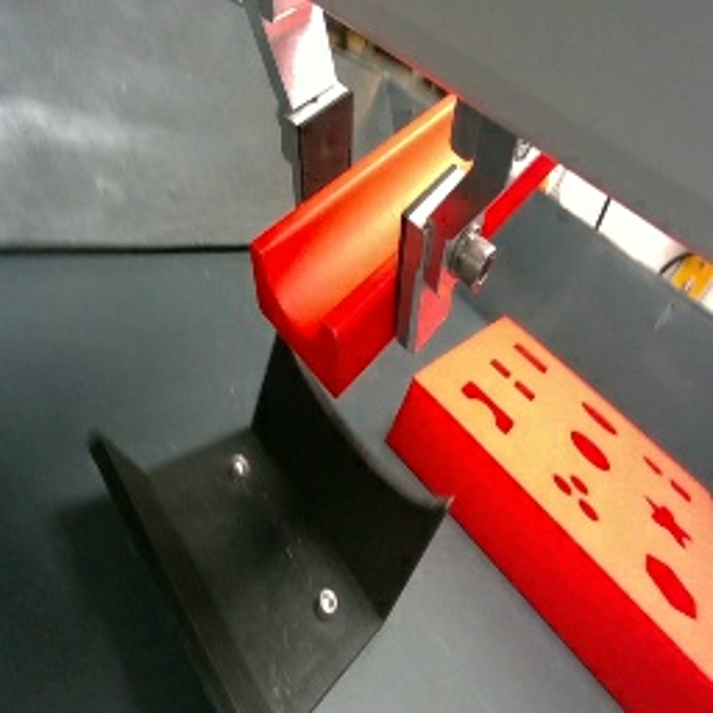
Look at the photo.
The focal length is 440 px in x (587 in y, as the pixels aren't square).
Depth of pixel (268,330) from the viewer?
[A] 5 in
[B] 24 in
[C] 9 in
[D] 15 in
D
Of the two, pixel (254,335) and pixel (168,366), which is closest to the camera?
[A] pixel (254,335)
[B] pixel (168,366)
B
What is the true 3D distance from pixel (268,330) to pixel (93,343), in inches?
5 in
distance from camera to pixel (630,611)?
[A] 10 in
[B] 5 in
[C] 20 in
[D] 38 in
A
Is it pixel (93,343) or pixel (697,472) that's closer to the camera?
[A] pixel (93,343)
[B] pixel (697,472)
A
